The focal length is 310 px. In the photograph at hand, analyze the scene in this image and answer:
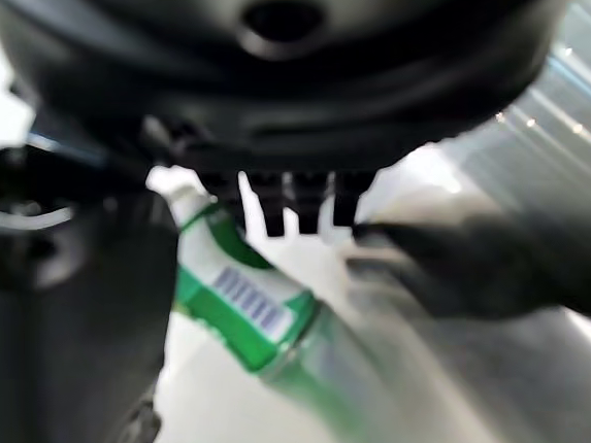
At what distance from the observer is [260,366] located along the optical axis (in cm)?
9.5

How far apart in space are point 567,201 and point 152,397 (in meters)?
0.21

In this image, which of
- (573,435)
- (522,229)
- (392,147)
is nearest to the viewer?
(392,147)

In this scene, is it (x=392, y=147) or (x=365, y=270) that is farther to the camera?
(x=365, y=270)

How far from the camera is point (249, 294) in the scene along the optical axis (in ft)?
0.34

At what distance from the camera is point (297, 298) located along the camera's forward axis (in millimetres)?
104

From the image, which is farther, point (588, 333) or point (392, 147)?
point (588, 333)

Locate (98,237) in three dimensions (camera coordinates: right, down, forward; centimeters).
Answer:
(-3.1, 0.3, 5.0)

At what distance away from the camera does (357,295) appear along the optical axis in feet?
0.50

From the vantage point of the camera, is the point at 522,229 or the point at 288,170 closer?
the point at 288,170

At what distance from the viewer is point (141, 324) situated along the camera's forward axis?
6.3 centimetres

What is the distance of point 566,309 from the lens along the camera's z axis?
136mm

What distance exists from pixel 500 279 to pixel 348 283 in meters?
0.07

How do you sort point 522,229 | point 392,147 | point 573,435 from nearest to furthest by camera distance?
point 392,147
point 573,435
point 522,229

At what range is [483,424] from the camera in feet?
0.38

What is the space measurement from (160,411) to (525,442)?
152 mm

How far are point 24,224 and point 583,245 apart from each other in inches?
8.15

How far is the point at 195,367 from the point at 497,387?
0.13 metres

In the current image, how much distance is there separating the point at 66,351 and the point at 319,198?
0.08m

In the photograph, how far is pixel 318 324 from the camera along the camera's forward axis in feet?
0.43

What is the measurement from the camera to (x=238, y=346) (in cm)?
9.7

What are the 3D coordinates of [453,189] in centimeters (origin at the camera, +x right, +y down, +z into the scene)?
(9.0, -1.8, 17.7)

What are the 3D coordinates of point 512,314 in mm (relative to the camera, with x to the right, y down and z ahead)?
(100, 43, 140)
